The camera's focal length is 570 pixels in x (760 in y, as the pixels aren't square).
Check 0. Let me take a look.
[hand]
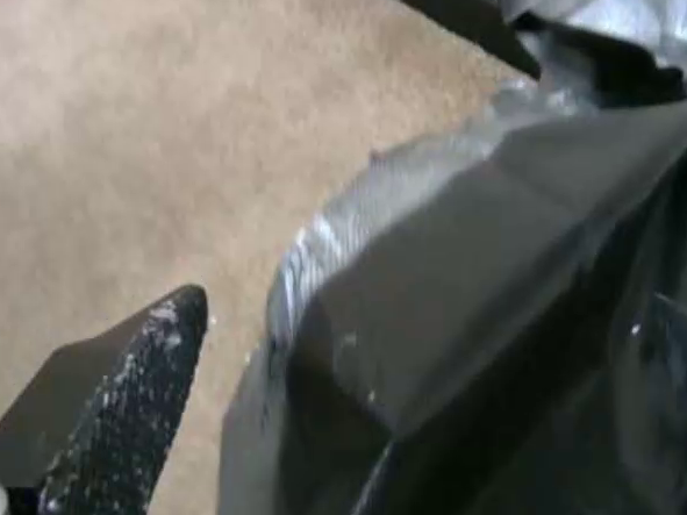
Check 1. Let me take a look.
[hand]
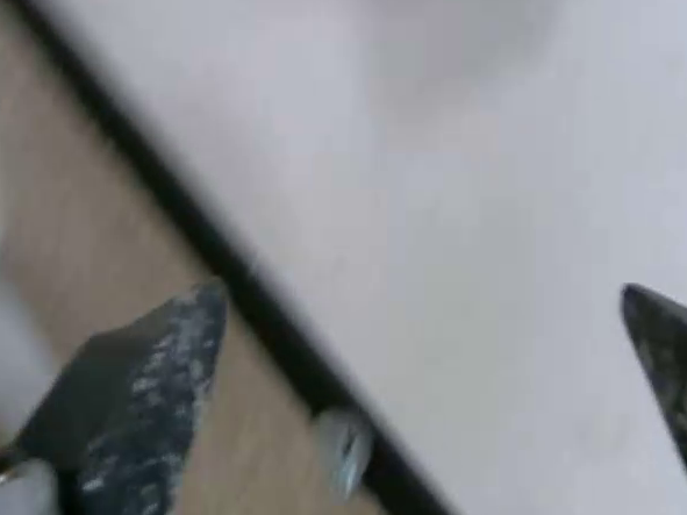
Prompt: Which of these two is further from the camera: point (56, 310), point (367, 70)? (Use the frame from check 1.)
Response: That's point (56, 310).

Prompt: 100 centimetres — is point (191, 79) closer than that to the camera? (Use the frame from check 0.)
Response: yes

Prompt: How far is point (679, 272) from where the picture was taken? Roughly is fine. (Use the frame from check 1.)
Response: Roughly 31 centimetres from the viewpoint.

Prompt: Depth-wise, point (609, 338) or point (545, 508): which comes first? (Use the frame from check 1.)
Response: Point (609, 338) is nearer.

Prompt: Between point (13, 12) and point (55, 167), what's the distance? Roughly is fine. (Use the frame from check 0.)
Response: About 31 centimetres apart.

